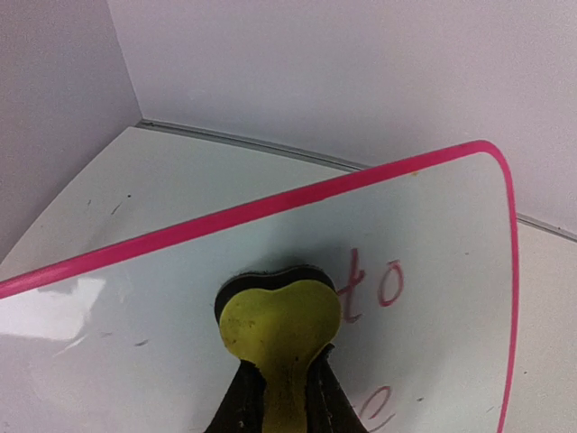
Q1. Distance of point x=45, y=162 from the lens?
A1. Approximately 16.9 in.

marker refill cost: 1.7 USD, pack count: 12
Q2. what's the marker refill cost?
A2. 1.7 USD

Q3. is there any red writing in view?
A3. Yes, red letters.

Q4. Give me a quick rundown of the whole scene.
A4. A white board with a pink-red border sits tilted in view, with some red handwriting on it. A yellow, bone-shaped object with a dark layer behind it is at the lower middle, next to dark gripper parts. Behind the board are plain white and pale lilac-grey surfaces.

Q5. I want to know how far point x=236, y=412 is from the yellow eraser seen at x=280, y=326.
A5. Approximately 1.0 in.

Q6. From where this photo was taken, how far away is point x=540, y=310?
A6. Approximately 11.0 in.

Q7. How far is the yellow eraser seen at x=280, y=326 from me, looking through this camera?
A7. Approximately 3.2 in.

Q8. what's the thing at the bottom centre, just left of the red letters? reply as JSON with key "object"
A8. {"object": "yellow bone-shaped eraser with a dark layer"}

